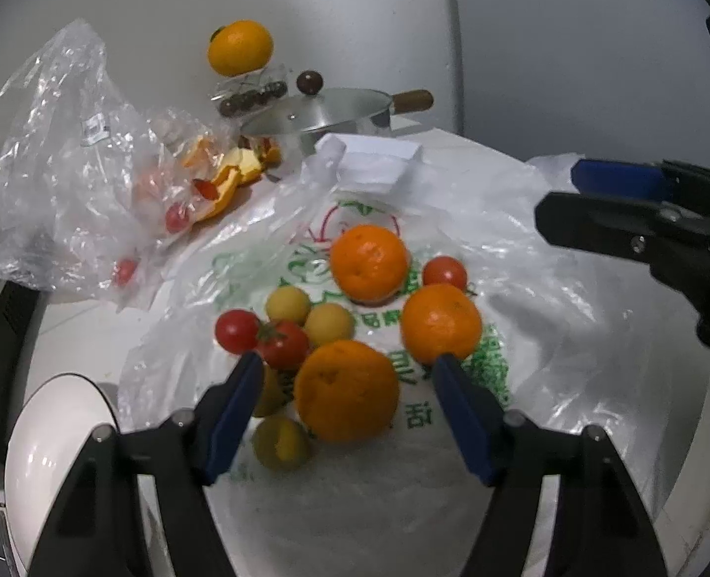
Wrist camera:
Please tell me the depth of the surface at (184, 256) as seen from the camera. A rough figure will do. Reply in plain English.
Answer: It's 25 cm away.
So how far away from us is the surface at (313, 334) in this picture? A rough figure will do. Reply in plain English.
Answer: Around 15 cm.
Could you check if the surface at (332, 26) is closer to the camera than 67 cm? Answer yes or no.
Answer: Yes
